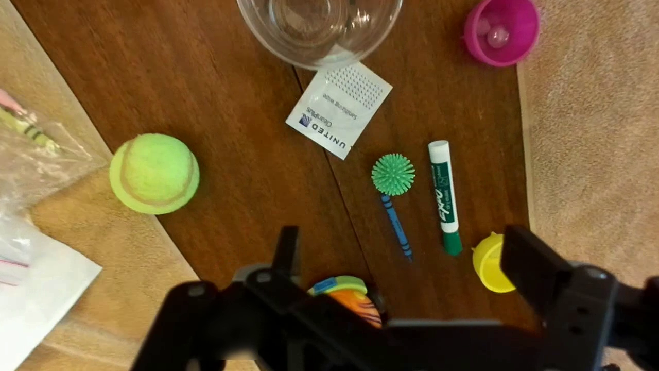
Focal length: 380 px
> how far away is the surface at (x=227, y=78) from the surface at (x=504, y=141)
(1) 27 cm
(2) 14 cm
1
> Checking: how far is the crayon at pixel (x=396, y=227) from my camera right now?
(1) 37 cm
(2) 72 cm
1
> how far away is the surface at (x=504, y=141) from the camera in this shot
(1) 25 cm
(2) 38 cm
2
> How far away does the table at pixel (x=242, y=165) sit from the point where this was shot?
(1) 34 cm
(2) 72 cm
1
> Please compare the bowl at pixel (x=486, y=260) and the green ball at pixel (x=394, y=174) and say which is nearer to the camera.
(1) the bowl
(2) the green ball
2
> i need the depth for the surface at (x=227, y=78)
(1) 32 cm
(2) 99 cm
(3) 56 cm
1
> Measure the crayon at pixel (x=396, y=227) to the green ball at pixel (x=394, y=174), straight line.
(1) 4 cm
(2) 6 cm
2
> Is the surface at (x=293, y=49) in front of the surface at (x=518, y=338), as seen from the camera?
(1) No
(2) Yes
1
